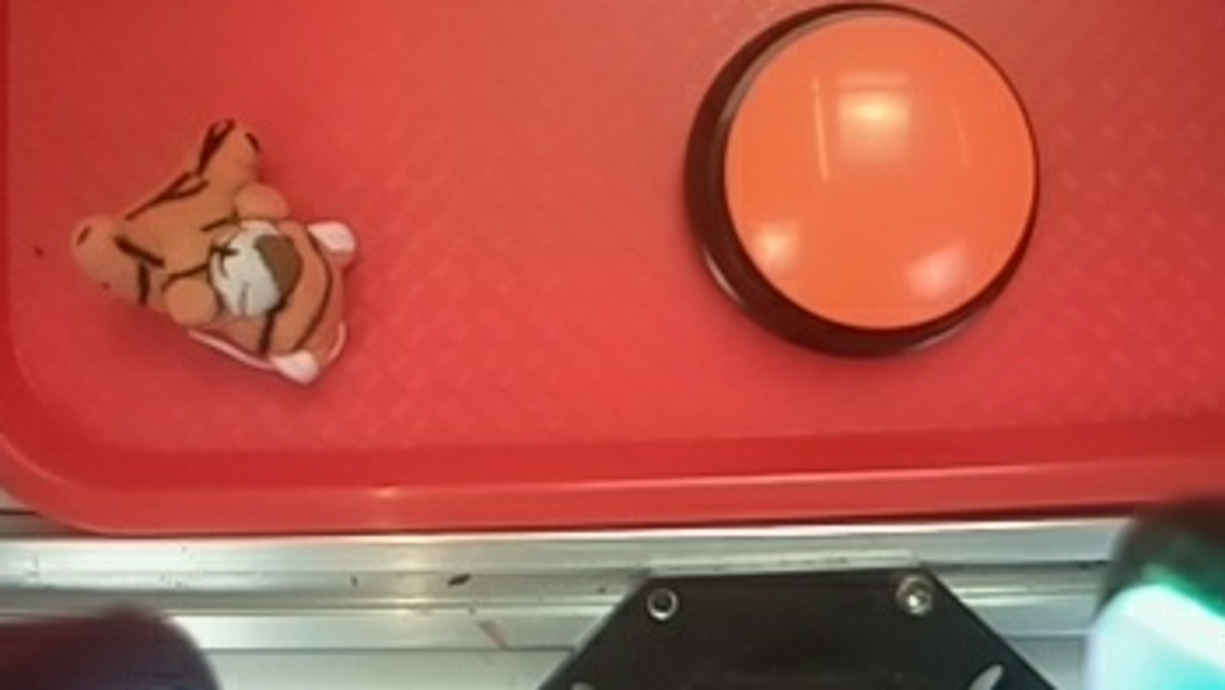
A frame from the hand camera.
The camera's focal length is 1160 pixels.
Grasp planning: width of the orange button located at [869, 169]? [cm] 7.8cm
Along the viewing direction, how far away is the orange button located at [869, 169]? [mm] 250mm
